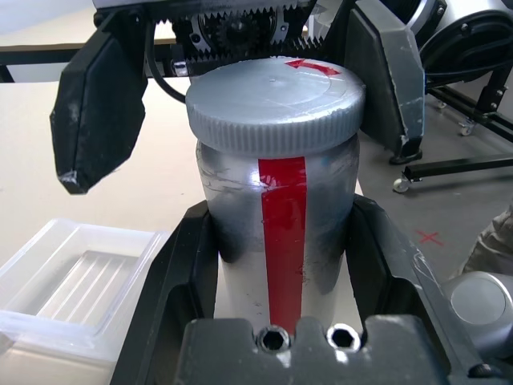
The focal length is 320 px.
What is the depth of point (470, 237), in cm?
115.4
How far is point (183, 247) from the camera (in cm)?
9.3
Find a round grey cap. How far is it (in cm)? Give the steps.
Pixel: (275, 107)
Endpoints: (187, 107), (363, 107)
Apparent size = 363 - 187 = 176 px
Actual size: about 4.8 cm
Depth = focal length * actual size / apparent size = 320 * 4.8 / 176 = 8.7 cm
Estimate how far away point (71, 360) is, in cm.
21.0
